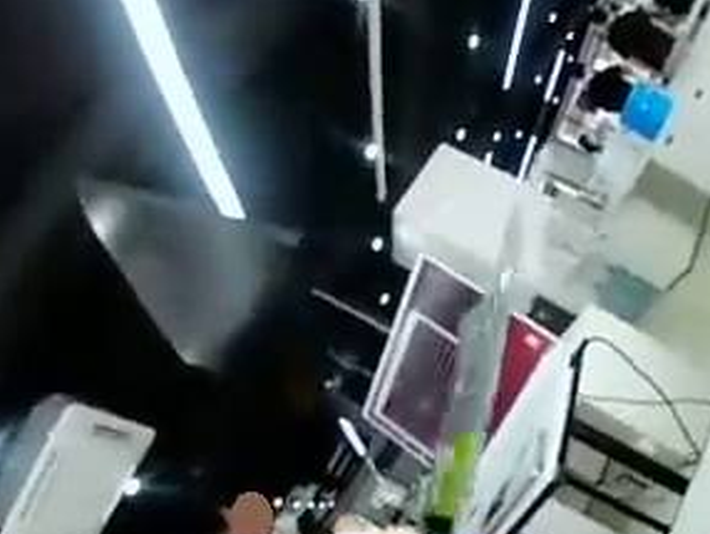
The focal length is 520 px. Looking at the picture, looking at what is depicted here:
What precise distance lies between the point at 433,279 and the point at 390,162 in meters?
4.13

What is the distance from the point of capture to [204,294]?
2.543 feet

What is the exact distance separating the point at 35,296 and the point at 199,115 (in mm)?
1166

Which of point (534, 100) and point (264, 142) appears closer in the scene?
point (264, 142)

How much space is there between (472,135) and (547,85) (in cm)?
116.0

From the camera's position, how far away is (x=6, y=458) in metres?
2.22

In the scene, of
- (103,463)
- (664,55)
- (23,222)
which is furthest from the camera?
(664,55)

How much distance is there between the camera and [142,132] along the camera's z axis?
2.40 metres

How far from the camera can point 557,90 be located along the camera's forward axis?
18.062ft

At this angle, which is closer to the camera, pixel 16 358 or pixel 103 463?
pixel 16 358

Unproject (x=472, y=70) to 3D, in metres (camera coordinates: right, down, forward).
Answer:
(1.148, -2.038, 4.969)

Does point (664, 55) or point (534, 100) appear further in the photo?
point (534, 100)

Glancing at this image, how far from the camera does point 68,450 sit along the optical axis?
215.9 cm

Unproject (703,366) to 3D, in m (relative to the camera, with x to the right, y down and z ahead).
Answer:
(1.786, 0.463, 2.202)

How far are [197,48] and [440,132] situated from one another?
127.46 inches

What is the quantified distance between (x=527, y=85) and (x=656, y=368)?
473.8cm

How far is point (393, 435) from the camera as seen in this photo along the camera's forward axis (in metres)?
0.88

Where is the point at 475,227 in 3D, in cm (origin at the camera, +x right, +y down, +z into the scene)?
(109.2, -37.7, 466.7)

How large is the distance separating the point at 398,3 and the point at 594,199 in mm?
2143

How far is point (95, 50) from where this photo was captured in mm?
1935

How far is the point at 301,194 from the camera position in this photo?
390.0 cm

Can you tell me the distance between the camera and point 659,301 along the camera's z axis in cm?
363.1

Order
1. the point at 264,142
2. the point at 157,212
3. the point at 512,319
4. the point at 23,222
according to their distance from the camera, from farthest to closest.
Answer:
the point at 264,142 > the point at 23,222 > the point at 512,319 > the point at 157,212
